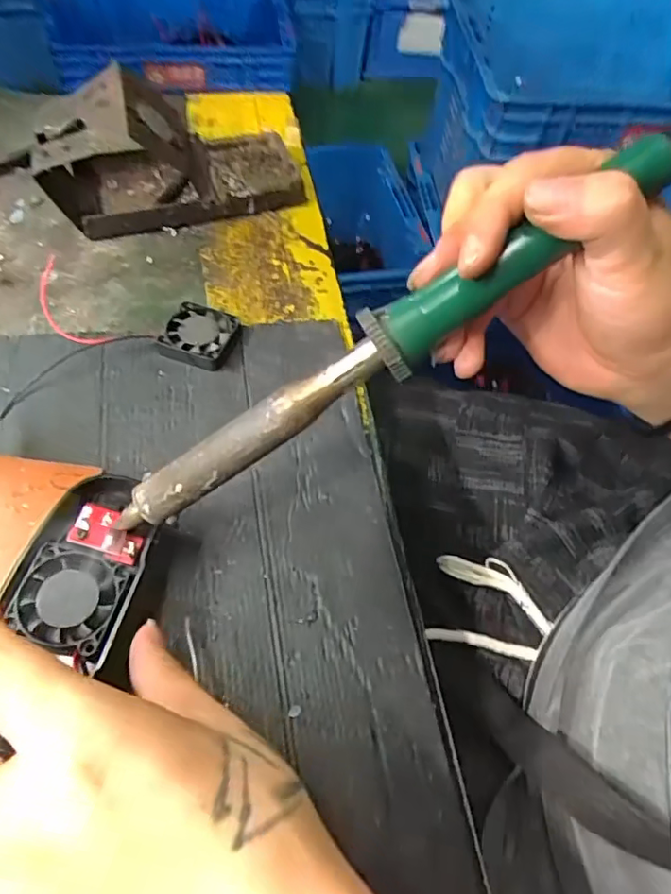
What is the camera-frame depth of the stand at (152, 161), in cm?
40.3
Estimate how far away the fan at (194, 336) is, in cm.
35.8
